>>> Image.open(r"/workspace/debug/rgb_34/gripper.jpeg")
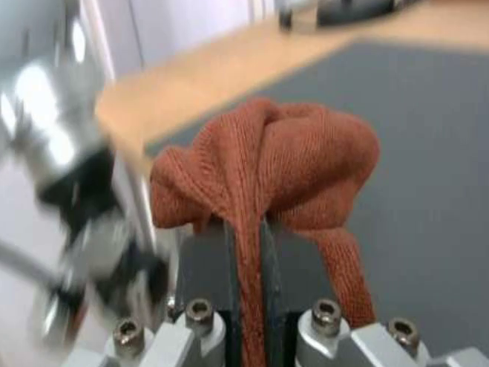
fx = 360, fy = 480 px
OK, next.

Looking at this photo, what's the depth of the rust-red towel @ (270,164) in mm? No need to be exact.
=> about 135 mm
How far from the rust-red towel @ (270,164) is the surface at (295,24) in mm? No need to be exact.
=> about 758 mm
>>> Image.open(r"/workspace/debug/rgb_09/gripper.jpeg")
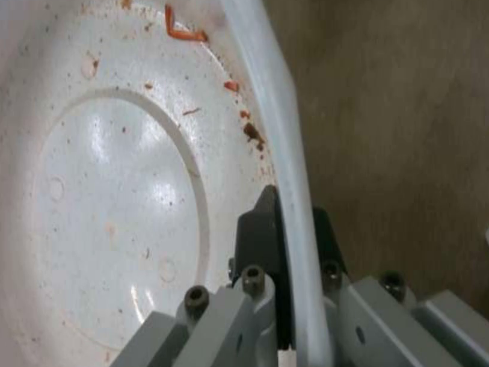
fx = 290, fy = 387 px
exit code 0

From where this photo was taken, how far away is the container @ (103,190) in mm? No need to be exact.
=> about 189 mm
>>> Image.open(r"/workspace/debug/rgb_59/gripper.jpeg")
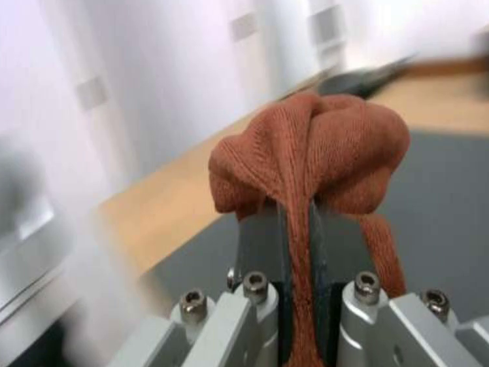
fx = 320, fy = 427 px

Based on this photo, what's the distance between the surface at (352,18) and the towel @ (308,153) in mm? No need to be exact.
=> about 745 mm
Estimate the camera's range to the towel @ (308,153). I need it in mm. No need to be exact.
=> about 128 mm
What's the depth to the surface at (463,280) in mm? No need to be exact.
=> about 242 mm
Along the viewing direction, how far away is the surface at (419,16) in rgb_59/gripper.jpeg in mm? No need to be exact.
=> about 636 mm
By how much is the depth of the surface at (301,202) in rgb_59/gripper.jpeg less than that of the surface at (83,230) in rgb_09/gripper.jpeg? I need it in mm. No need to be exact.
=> 78 mm
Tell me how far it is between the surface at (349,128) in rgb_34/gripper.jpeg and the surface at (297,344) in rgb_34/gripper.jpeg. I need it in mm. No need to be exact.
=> about 91 mm
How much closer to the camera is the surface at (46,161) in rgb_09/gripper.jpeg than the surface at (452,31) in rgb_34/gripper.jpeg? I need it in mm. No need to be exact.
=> 420 mm
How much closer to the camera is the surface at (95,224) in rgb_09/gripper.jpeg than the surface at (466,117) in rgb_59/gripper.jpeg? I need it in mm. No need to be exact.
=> 259 mm
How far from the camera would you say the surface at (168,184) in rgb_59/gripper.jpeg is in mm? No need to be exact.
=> about 653 mm
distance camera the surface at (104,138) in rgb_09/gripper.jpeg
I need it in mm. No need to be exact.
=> about 185 mm
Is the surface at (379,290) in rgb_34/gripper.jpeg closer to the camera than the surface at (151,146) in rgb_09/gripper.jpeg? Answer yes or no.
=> no
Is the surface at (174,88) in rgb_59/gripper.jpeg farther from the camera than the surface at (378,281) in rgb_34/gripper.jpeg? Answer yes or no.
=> yes
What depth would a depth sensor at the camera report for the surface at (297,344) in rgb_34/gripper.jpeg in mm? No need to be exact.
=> about 85 mm
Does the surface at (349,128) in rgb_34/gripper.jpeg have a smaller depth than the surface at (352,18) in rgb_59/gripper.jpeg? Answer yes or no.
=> yes
